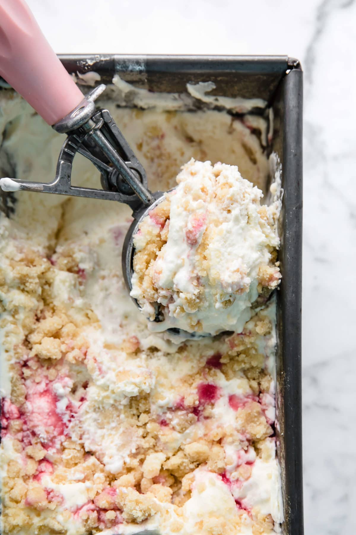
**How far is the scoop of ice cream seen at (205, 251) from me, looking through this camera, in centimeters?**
24.2 cm

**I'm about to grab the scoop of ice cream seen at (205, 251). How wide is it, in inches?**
2.2 in

